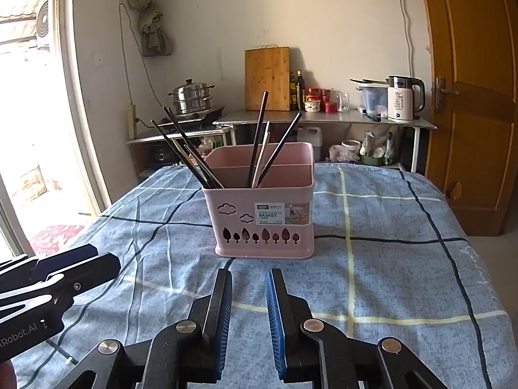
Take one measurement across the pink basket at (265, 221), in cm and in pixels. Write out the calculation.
Physical size ≈ 13.9 cm
Edge pixels: (206, 200), (311, 200)
Size in pixels = 311 - 206 = 105 px
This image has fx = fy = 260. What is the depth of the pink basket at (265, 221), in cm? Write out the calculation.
Distance from the camera = focal length * physical size / size in pixels = 260 * 13.9 / 105 = 34.4 cm
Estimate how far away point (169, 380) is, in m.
0.055
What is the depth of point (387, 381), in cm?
5.1
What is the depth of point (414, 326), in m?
0.217
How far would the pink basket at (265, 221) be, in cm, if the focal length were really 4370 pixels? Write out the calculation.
Distance from the camera = focal length * physical size / size in pixels = 4370 * 13.9 / 105 = 578.5 cm
